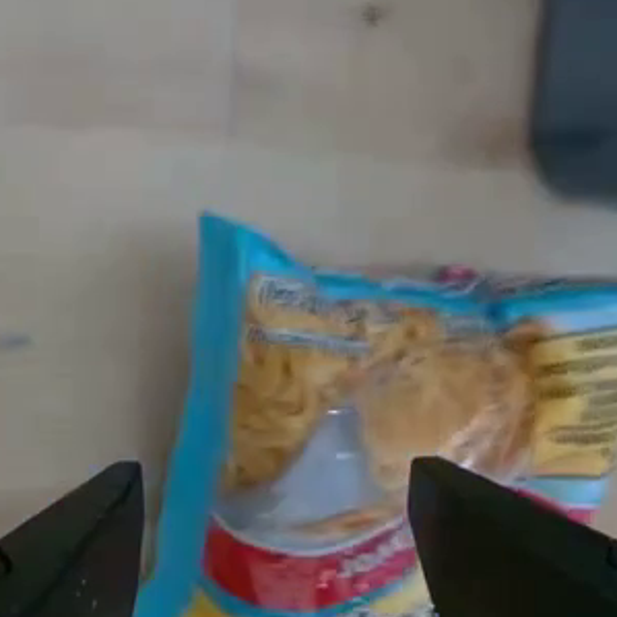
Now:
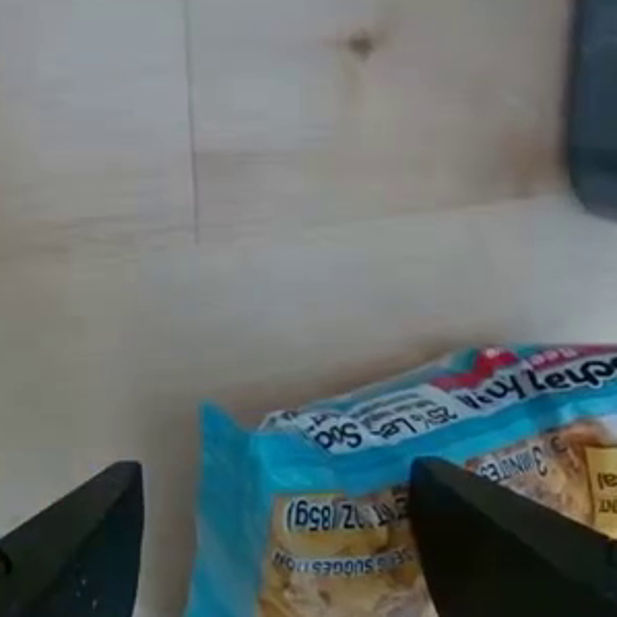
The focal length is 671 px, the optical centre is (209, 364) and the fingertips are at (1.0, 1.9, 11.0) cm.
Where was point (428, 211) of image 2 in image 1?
[410, 162]
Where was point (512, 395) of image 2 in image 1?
[465, 289]
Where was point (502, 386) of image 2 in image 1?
[460, 286]
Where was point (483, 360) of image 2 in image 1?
[448, 273]
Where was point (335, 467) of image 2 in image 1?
[308, 273]
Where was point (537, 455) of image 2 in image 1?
[483, 339]
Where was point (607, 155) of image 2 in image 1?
[562, 133]
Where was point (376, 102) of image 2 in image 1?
[376, 63]
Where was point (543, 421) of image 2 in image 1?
[494, 323]
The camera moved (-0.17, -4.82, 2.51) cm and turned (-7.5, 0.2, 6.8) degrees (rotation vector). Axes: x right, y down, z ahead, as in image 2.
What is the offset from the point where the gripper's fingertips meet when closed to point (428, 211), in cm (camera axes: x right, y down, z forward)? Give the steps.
Match in image 1: (410, 162)
Lens distortion: small
With the camera's turn undone = (410, 162) rotated by (7.5, -0.2, -6.8) degrees = (386, 38)
Disparity in y = 38 − 211 = -173 px
Pixels from centre = 38 − 364 = -326 px
Depth = (focal length × move down − pixels from centre × move ahead) / disparity = (671 × (-4.82) − (-326) × 2.51) / (-173) = (-3234.22 − (-818.26)) / (-173) = -2415.96 / (-173) = 14.0 cm
Right of the camera = (x − centre x) × depth / focal length = (428 − 209) × 14.0 / 671 = 4.6 cm
Down from the camera = (y − centre y) × depth / focal length = (211 − 364) × 14.0 / 671 = -3.2 cm
Offset = (right, down, depth) − fingertips = (4.6, -3.2, 14.0) − (1.0, 1.9, 11.0) = (3.6, -5.1, 3.0) cm
Between the fingers? no
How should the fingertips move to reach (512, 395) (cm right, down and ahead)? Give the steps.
Match in image 1: (465, 289)
Lens distortion: small
With the camera's turn undone = (465, 289) rotated by (7.5, -0.2, -6.8) degrees = (453, 168)
Disparity in y = 168 − 395 = -227 px
Pixels from centre = 168 − 364 = -196 px
Depth = (focal length × move down − pixels from centre × move ahead) / disparity = (671 × (-4.82) − (-196) × 2.51) / (-227) = (-3234.22 − (-491.96)) / (-227) = -2742.26 / (-227) = 12.1 cm
Right of the camera = (x − centre x) × depth / focal length = (512 − 209) × 12.1 / 671 = 5.5 cm
Down from the camera = (y − centre y) × depth / focal length = (395 − 364) × 12.1 / 671 = 0.6 cm
Offset = (right, down, depth) − fingertips = (5.5, 0.6, 12.1) − (1.0, 1.9, 11.0) = (4.5, -1.3, 1.1) cm
Between the fingers? no
